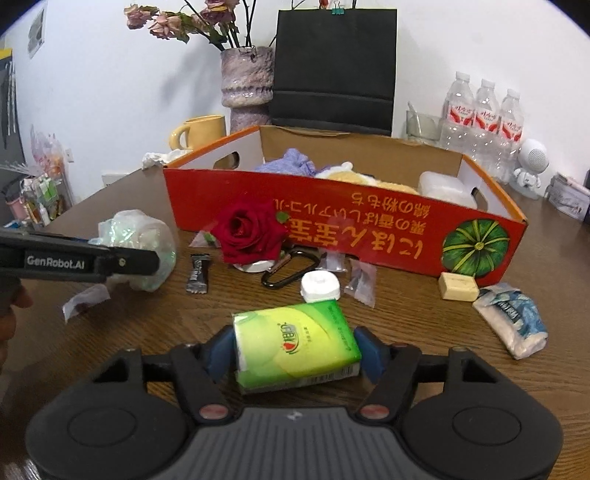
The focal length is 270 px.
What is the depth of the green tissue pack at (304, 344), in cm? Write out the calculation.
Actual size ≈ 5.6 cm
Edges: (237, 354), (353, 337)
Apparent size = √((353 − 237)² + (354 − 337)²) = 117 px
Distance = focal length × actual size / apparent size = 270 × 5.6 / 117 = 12.9 cm
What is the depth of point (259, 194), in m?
0.219
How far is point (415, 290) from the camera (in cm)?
20.4
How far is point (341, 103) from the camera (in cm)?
47.5
